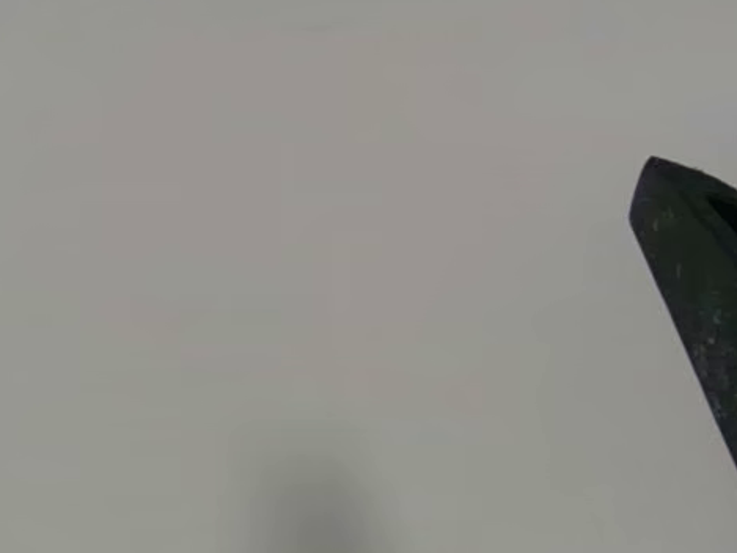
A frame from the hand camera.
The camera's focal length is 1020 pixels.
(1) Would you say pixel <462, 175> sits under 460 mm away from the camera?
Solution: yes
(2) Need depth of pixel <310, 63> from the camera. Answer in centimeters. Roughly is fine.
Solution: 31
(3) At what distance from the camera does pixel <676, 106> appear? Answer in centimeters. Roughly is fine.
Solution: 29
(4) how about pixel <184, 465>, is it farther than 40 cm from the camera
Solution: no
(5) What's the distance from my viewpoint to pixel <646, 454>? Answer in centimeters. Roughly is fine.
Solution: 21
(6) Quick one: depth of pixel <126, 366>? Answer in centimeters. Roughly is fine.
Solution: 23
